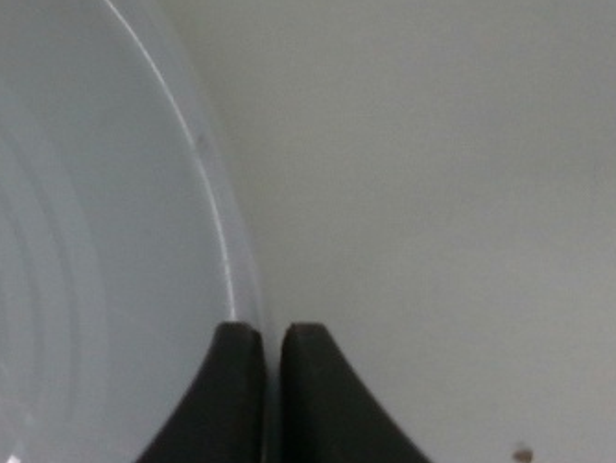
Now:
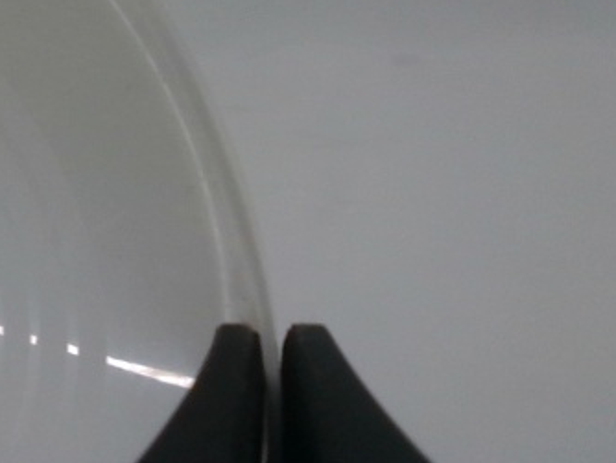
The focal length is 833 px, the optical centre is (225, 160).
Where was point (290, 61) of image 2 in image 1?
out of view
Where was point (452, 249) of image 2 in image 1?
out of view
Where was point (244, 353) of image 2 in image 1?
on the gripper
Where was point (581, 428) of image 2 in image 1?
out of view
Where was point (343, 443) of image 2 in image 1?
on the gripper
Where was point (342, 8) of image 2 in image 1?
out of view
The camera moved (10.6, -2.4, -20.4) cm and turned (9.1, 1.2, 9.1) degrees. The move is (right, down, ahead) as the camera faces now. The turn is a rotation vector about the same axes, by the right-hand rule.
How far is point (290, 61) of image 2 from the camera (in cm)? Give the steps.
Same point in image 1: out of view, so can't triangulate
Estimated depth ≈ 32.6 cm
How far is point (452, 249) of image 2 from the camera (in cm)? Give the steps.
Same point in image 1: out of view, so can't triangulate
Estimated depth ≈ 31.0 cm
